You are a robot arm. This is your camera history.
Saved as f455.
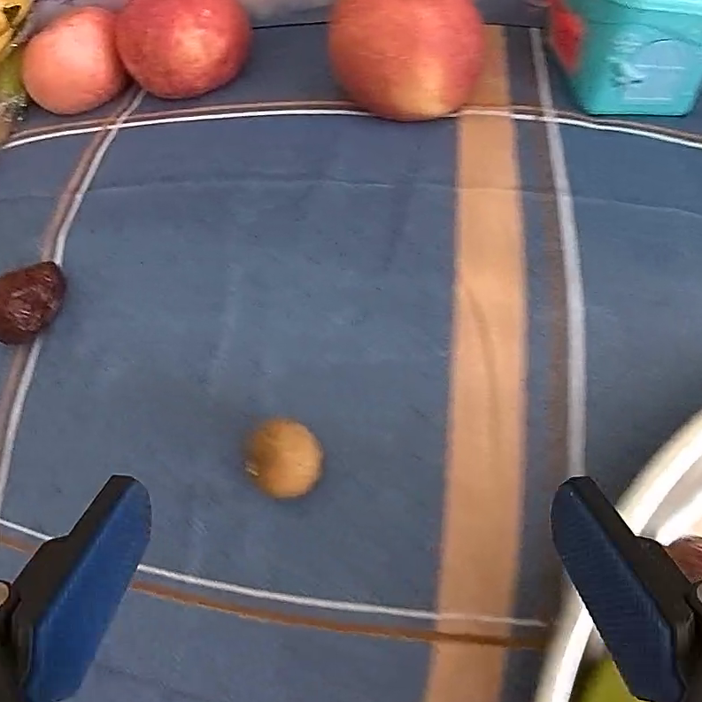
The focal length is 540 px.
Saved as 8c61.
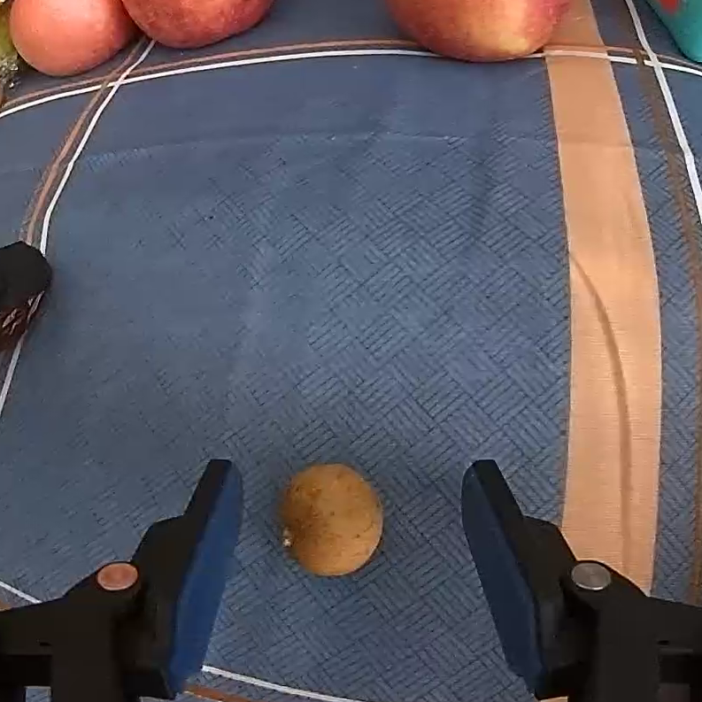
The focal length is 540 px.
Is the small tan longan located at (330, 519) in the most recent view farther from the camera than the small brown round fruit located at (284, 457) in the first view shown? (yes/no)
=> no
